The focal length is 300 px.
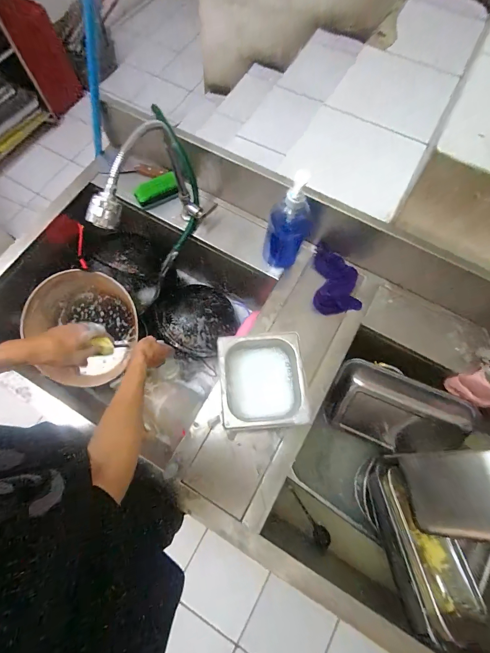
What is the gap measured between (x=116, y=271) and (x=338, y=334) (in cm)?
60.5

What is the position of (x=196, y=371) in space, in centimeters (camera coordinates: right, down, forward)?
(-15.5, 14.5, 94.0)

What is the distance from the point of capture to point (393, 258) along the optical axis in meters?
0.725

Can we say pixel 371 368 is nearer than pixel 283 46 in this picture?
Yes

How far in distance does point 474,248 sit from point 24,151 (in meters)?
2.368

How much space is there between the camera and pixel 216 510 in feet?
1.885

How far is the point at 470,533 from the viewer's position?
0.556 meters

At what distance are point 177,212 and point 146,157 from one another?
0.851 ft

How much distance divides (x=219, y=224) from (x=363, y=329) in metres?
0.461

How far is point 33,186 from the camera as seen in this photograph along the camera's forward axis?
5.929 ft

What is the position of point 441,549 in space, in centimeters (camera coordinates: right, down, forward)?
(46.9, 53.4, 72.1)

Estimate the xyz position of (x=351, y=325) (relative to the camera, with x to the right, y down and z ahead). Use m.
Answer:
(0.250, -0.001, 0.709)

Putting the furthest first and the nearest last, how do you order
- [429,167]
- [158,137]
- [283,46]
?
[283,46] > [158,137] > [429,167]

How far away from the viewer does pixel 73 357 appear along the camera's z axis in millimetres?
468

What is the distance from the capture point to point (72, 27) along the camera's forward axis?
1.682 meters

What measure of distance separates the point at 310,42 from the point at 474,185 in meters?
1.029

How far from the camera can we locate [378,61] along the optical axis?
34.32 inches

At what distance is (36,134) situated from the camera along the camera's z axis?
1.784m

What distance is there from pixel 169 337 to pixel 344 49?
1275mm

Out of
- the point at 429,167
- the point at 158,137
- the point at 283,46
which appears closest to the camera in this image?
the point at 429,167

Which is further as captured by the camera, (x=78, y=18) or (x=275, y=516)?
(x=78, y=18)

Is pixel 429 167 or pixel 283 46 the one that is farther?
pixel 283 46

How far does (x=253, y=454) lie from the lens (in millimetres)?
616
